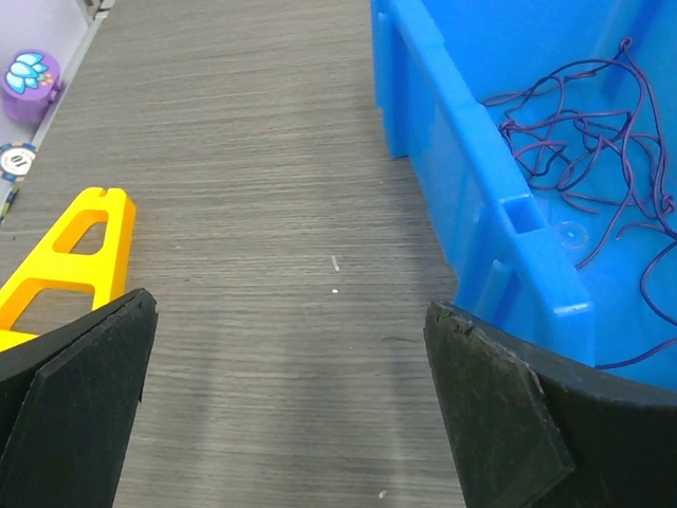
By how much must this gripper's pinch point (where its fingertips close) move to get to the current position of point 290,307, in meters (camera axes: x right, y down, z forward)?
(-0.011, 0.011, 0.102)

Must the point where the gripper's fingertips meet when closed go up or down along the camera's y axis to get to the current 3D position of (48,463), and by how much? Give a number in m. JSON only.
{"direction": "down", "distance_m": 0.021}

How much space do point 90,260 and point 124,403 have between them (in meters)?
0.17

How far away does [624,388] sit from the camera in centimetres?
8.0

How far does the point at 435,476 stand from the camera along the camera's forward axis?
20.1 cm

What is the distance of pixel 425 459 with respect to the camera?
20.5 cm

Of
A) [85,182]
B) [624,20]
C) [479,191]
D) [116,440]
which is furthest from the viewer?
[85,182]

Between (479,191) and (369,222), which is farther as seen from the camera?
(369,222)

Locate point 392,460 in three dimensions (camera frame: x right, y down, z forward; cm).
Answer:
(2.4, 9.2, 20.6)

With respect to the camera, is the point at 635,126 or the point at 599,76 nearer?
the point at 635,126

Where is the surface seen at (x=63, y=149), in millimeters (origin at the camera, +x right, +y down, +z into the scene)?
(-216, -82, 341)

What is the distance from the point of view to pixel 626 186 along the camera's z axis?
10.32 inches

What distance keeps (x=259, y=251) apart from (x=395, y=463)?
136 millimetres

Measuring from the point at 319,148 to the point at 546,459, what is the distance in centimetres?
25.7

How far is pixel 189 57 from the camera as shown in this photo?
38.3 cm

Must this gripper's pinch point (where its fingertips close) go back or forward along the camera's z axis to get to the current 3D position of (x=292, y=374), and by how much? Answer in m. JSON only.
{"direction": "forward", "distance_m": 0.082}

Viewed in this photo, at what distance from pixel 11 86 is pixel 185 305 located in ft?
0.94

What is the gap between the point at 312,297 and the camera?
252mm

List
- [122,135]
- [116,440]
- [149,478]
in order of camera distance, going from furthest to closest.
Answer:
[122,135] → [149,478] → [116,440]

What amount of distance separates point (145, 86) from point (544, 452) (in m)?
0.39

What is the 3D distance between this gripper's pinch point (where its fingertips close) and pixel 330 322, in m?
0.10

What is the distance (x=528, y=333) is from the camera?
141 mm

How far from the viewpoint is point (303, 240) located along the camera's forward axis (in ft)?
0.89

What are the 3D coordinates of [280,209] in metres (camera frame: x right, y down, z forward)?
(-0.037, -0.028, 0.286)

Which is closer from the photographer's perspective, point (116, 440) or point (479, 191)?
point (116, 440)

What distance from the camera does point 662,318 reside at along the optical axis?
0.22 meters

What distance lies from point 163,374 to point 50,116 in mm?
293
